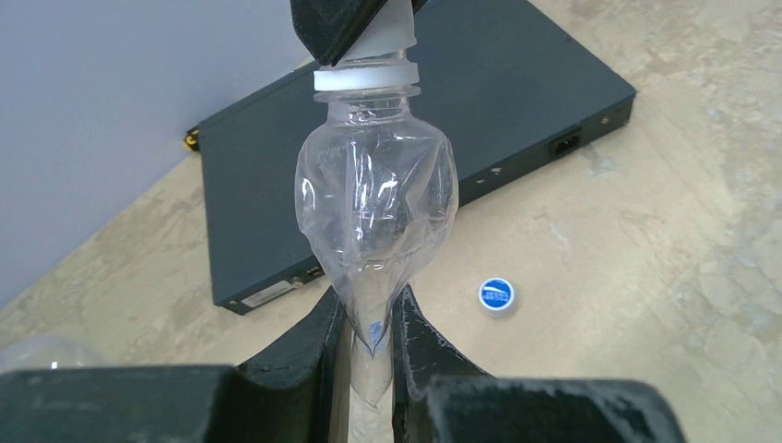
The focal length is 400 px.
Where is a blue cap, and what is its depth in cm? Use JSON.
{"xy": [495, 294], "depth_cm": 33.4}
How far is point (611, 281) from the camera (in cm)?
32.6
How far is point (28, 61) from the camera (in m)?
0.429
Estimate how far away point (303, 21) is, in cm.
10.2
